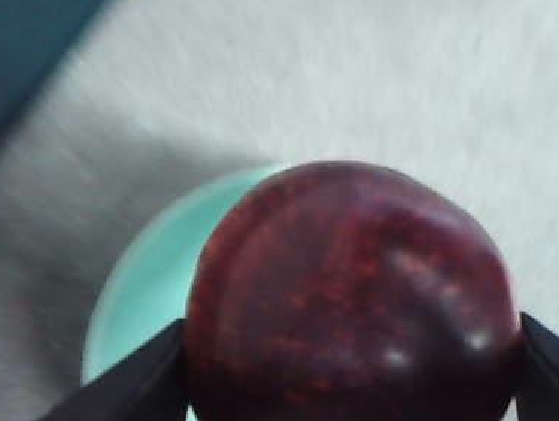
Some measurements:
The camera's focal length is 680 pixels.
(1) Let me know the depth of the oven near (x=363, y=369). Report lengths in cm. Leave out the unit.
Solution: No oven visible
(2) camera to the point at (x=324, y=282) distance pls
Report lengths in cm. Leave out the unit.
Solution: 10.9
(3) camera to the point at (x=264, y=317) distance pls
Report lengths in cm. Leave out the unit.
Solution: 11.1
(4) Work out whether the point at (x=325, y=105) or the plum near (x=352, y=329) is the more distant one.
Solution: point at (x=325, y=105)
